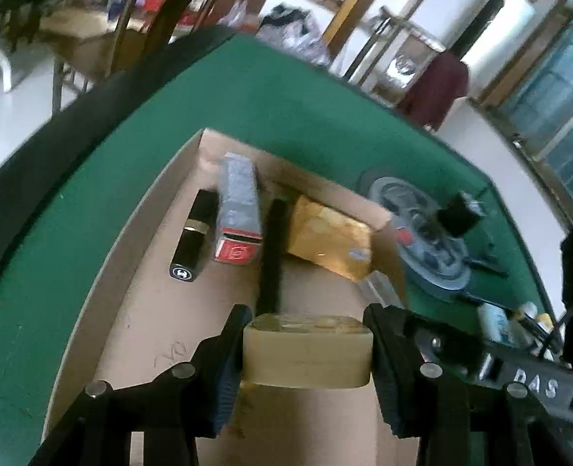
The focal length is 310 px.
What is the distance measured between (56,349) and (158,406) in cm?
11.9

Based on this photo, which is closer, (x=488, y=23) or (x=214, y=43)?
(x=214, y=43)

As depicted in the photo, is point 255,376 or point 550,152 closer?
point 255,376

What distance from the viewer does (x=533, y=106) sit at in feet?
4.51

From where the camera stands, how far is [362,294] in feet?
0.78

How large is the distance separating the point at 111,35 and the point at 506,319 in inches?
57.35

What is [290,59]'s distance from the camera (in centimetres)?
57.3

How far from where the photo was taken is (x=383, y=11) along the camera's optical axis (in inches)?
39.58

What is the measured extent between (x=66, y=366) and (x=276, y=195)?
213 mm

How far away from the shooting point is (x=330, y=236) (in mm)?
240

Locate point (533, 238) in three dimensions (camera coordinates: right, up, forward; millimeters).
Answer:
(1174, -22, 1100)

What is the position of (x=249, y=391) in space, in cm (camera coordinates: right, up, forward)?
(-2.3, -9.2, 16.1)

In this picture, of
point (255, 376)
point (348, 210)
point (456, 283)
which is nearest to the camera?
point (255, 376)

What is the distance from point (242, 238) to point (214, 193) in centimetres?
4.7

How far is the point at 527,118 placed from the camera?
4.596ft

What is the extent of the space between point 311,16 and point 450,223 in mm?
1601

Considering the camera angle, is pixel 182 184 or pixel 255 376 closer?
pixel 255 376

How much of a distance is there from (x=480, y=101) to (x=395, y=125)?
1671 mm

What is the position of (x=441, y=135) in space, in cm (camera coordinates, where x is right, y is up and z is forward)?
(111.2, 71.3, 192.5)

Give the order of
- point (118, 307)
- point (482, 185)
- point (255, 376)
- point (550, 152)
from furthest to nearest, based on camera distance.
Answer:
point (550, 152) → point (482, 185) → point (118, 307) → point (255, 376)

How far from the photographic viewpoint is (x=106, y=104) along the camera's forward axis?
25.4 cm

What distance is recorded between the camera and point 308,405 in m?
0.17

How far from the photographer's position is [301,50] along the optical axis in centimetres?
154.3
